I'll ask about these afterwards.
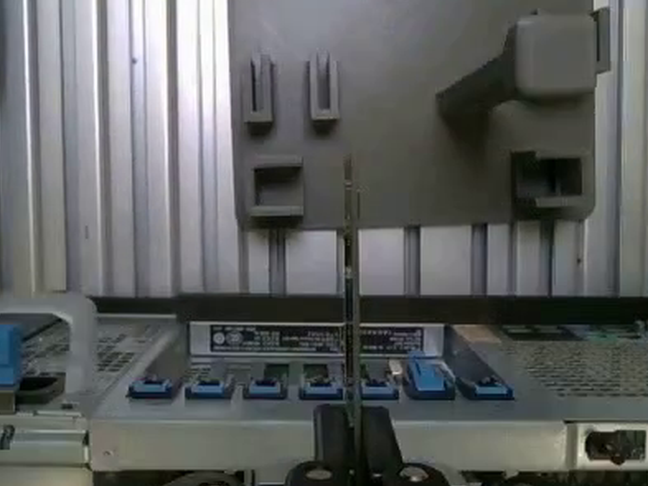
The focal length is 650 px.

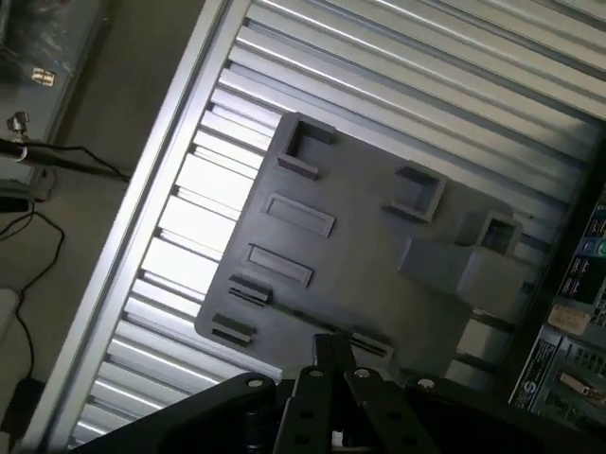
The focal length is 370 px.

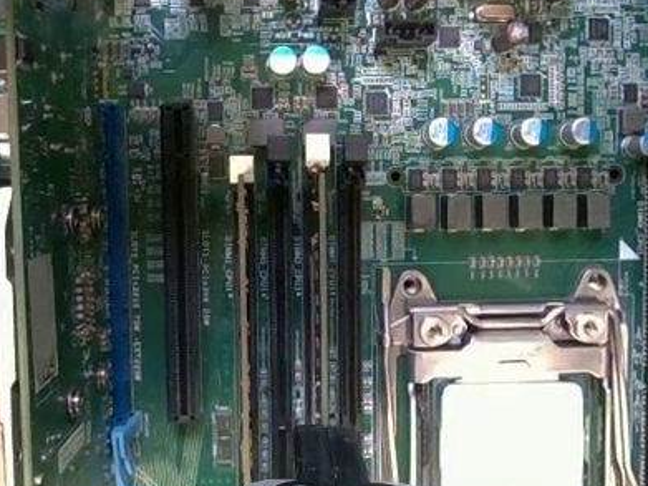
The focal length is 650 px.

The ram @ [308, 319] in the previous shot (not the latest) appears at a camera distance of 317 mm.
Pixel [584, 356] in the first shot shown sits 298 mm from the camera.
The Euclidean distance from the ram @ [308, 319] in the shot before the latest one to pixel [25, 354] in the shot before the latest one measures 1316 mm.
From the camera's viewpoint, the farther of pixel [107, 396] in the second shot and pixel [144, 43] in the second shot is pixel [144, 43] in the second shot.
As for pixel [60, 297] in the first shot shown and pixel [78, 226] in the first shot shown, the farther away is pixel [78, 226] in the first shot shown.
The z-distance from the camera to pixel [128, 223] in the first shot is 371 mm.
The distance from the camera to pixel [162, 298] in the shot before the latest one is 326 mm.
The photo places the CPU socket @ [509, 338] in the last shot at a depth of 196 mm.
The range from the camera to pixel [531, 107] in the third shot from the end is 369 mm.
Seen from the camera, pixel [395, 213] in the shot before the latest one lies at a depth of 309 mm.
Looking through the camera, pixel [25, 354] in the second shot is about 1206 mm away.
